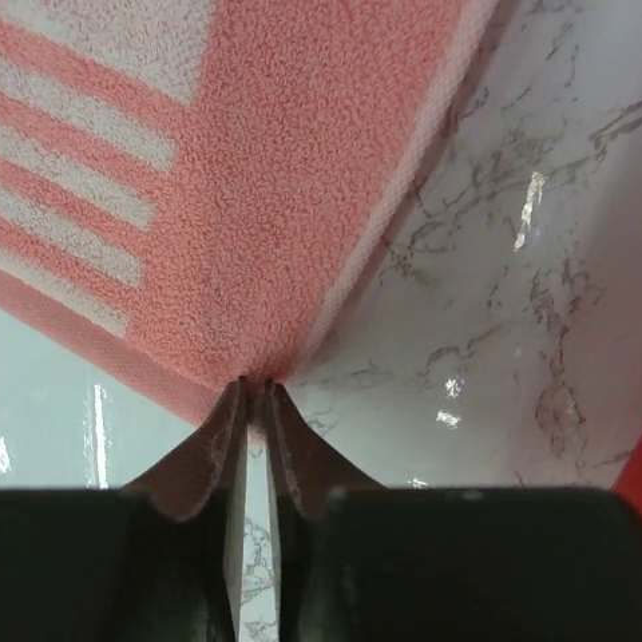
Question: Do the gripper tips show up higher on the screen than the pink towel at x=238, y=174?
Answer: No.

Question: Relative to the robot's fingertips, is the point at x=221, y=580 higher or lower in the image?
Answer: Lower.

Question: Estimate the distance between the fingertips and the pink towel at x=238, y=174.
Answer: 6.1 cm.

